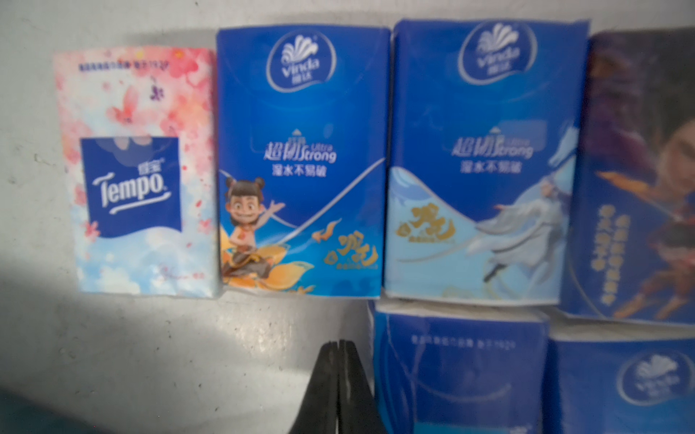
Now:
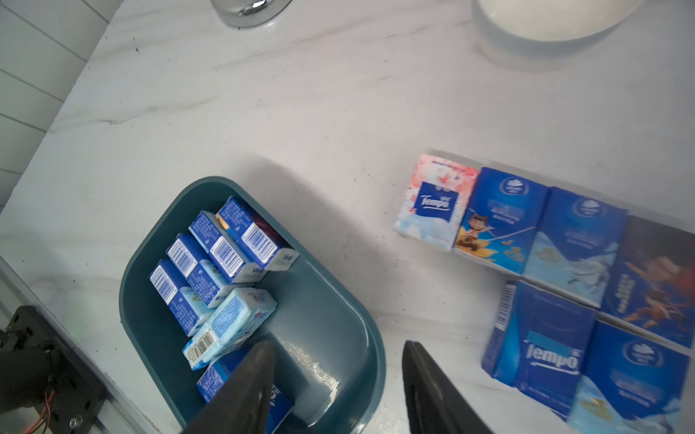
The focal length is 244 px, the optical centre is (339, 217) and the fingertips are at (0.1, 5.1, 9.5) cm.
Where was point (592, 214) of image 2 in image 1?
[506, 69]
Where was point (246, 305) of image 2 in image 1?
out of view
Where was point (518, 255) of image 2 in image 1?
[361, 251]
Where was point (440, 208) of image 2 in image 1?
[149, 199]
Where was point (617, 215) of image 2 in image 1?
[566, 46]
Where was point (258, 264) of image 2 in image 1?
out of view
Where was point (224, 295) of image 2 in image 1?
out of view
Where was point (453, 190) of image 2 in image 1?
[159, 134]
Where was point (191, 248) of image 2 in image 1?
out of view
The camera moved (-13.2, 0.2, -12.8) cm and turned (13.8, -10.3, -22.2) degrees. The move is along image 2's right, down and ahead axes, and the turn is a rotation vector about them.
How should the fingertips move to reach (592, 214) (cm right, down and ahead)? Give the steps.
In image 1: (506, 69)
Lens distortion: small
Without the rotation = (506, 69) rotated by (-13.8, 10.3, 22.2) degrees = (600, 207)
Shift in x = 600 - 592 = 8 px, too small to triangulate
Estimated depth ≈ 18.8 cm
Right of the camera = (x - centre x) · depth / focal length = (592 - 339) · 18.8 / 244 = 19.5 cm
Down from the camera = (y - centre y) · depth / focal length = (214 - 217) · 18.8 / 244 = -0.2 cm
Offset = (right, down, depth) - fingertips = (19.5, -0.2, 18.8) - (0.1, 5.1, 9.5) = (19.4, -5.3, 9.3) cm
Between the fingers? no
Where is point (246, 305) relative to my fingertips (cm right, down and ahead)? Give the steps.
In image 1: out of view, so can't triangulate
Estimated depth ≈ 21.5 cm
Right of the camera ≈ -8.2 cm
Down from the camera ≈ 7.2 cm
Offset = (right, down, depth) - fingertips = (-8.2, 7.2, 21.5) - (0.1, 5.1, 9.5) = (-8.3, 2.1, 12.0) cm
Between the fingers? no
